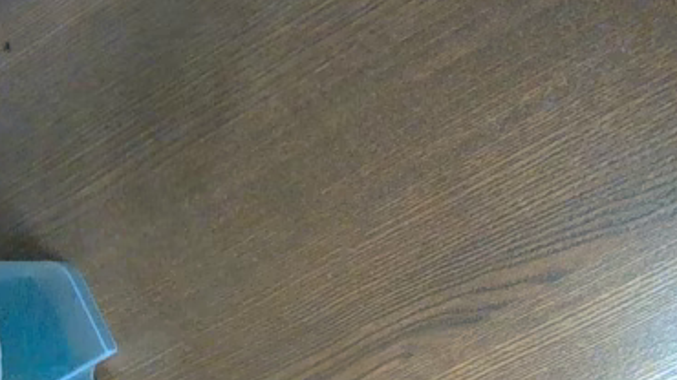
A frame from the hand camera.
From the look of it, the point at (152, 94) is thirty-seven centimetres from the camera.
The distance from the camera to the point at (213, 183) exceeds that to the point at (630, 57) by six centimetres.
The scene depth at the point at (189, 123) is thirty-seven centimetres.
